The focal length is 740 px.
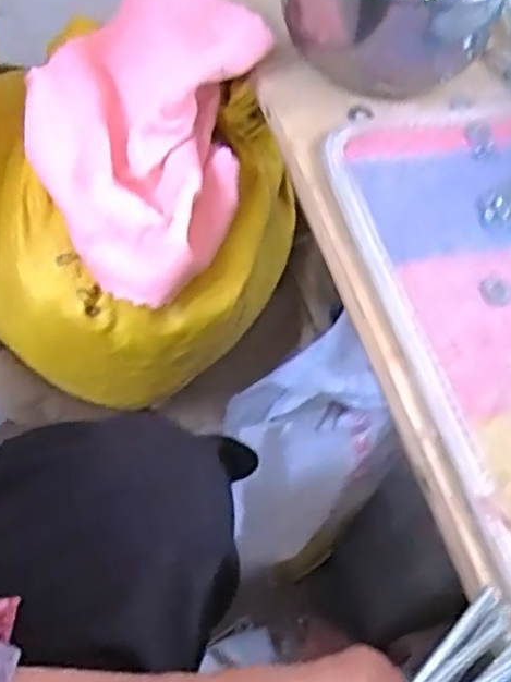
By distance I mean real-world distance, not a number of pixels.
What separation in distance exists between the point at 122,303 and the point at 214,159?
0.444 feet

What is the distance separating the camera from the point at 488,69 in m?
0.575

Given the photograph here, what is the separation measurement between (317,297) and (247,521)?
205mm

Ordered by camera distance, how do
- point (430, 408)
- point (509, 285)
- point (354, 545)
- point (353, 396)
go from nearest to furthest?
1. point (430, 408)
2. point (509, 285)
3. point (353, 396)
4. point (354, 545)

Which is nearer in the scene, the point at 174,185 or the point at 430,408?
the point at 430,408

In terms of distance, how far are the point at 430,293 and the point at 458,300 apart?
16 mm

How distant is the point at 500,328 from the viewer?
426 millimetres

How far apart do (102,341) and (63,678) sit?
260mm

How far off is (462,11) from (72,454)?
370 millimetres

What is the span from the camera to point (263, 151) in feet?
1.982

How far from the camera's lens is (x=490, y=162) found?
1.648 feet

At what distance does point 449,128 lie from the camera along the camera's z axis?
51.9 centimetres

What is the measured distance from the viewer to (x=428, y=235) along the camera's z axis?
459 millimetres

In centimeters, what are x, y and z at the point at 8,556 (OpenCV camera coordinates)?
(-11.6, 10.0, 34.8)

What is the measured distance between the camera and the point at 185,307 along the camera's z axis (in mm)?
518

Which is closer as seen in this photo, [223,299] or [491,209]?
[491,209]

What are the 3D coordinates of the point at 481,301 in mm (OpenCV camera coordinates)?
(131, -24, 436)

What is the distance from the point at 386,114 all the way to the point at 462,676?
364 millimetres

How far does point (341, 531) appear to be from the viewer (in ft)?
2.505

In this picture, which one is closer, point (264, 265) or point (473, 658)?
point (473, 658)

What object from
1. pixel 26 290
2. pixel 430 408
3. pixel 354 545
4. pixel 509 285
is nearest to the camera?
pixel 430 408

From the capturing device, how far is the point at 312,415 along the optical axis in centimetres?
69.9

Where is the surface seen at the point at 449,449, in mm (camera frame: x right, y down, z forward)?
(96, 53, 376)
